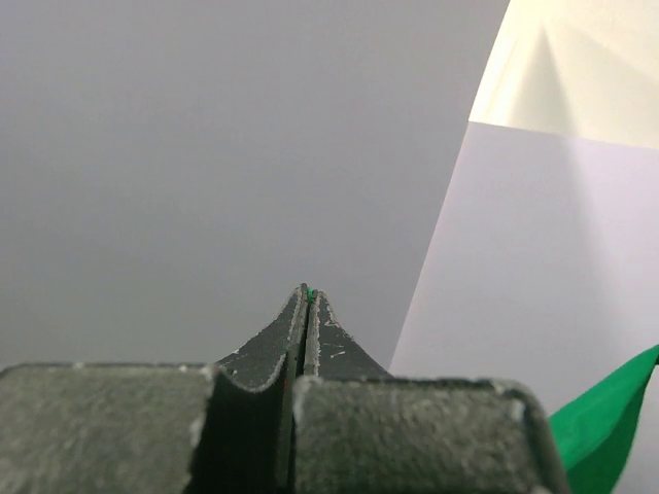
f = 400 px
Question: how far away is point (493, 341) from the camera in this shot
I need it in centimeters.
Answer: Around 95.0 centimeters.

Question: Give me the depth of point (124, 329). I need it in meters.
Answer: Around 0.728 meters.

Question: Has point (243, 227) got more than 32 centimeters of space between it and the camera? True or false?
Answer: True.

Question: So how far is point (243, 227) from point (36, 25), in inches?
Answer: Around 16.8 inches.

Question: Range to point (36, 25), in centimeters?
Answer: Around 52.7 centimeters.

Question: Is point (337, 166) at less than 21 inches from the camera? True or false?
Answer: False.

